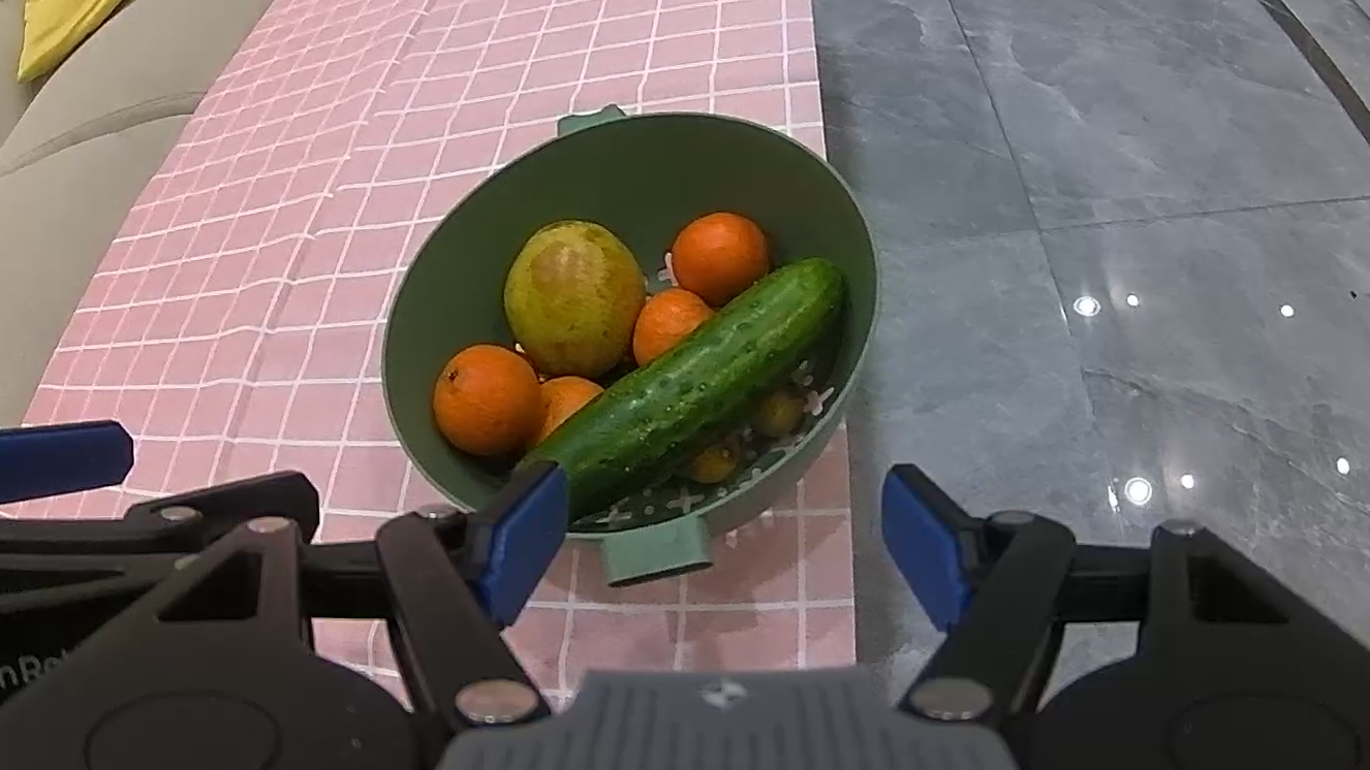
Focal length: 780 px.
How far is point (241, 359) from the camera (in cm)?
41.7
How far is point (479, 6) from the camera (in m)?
0.623
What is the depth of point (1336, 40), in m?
1.001
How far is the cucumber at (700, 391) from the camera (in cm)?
29.1
